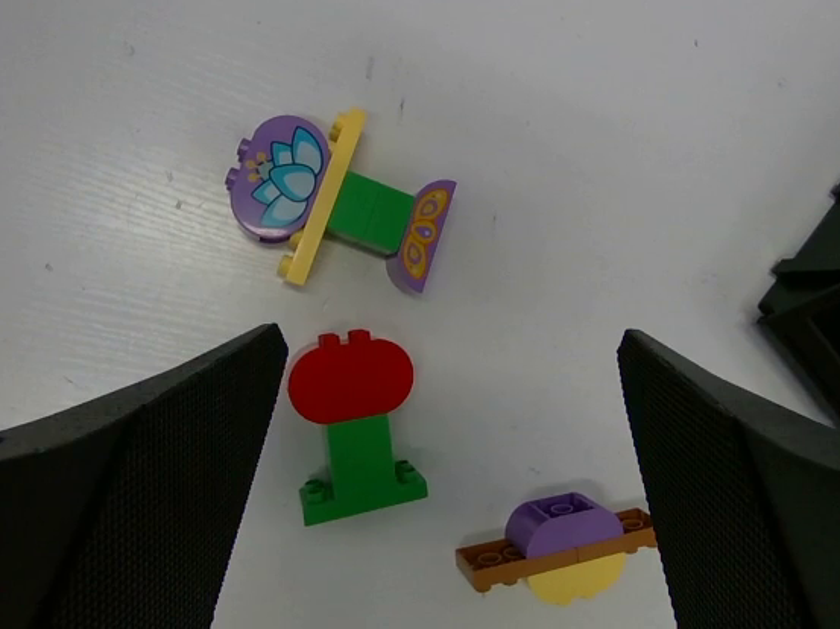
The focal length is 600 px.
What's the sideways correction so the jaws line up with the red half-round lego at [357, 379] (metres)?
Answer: Looks like 0.053 metres left.
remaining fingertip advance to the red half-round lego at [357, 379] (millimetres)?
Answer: Around 66 millimetres to go.
